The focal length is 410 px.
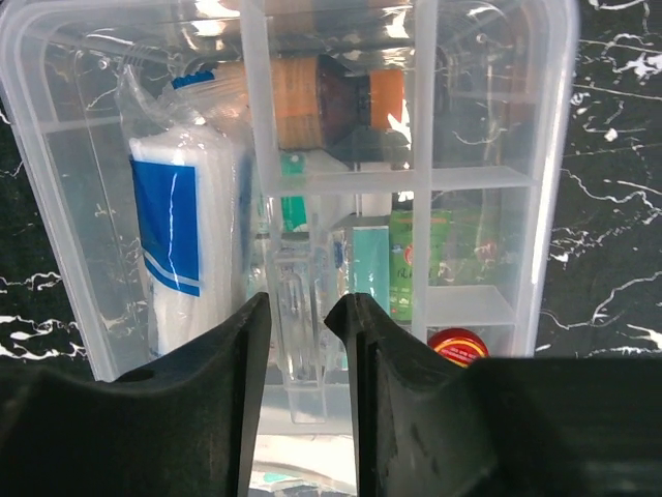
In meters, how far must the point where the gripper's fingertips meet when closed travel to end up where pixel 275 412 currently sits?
0.05

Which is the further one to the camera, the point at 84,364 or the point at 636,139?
the point at 84,364

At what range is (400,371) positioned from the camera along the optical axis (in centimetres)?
7.3

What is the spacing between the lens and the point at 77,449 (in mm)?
39

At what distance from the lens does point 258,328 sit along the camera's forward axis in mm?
121

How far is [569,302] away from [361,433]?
21.9 centimetres

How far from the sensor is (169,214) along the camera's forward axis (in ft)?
0.37

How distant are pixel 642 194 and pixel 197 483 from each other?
0.28 metres

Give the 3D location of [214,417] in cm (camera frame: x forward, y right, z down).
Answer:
(7.4, -2.1, 3.0)

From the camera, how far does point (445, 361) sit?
0.267 ft

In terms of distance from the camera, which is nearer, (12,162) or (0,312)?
(12,162)

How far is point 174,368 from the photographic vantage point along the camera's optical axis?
0.247 feet

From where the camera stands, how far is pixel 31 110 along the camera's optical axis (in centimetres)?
12.0

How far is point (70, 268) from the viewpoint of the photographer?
0.450ft

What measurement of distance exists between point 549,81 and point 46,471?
130 millimetres

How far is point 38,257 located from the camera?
10.86 inches

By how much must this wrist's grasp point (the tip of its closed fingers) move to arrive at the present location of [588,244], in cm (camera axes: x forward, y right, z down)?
(10.3, 16.9, -2.1)

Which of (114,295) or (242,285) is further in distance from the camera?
(114,295)

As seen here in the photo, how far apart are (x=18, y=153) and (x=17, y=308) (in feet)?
0.38

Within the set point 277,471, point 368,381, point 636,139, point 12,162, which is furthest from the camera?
point 12,162

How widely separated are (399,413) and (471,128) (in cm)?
19.9

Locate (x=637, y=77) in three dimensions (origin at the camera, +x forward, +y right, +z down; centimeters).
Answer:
(21.8, 16.6, -9.5)

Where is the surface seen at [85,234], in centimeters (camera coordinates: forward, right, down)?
(26.7, -16.3, -1.2)

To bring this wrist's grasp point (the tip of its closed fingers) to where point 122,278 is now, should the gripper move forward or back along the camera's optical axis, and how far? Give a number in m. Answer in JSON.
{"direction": "forward", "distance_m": 0.129}

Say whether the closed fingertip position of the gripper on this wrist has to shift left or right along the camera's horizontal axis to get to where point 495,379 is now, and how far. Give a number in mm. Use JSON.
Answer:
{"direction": "right", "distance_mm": 23}

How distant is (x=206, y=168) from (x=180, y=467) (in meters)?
0.07

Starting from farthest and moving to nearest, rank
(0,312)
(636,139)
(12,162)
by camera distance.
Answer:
1. (0,312)
2. (12,162)
3. (636,139)
